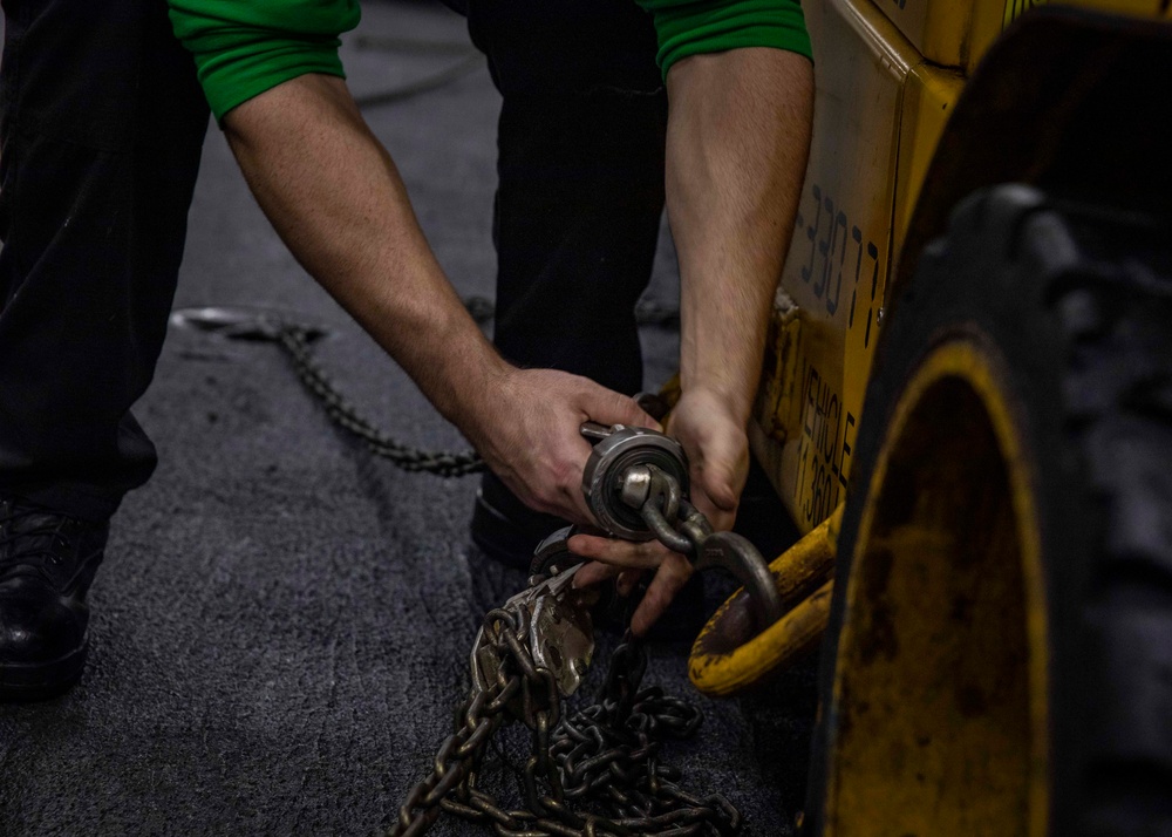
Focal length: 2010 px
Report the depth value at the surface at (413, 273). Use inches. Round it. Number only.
62

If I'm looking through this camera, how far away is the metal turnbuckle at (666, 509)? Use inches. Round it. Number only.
56

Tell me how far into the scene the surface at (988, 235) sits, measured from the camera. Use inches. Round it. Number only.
43

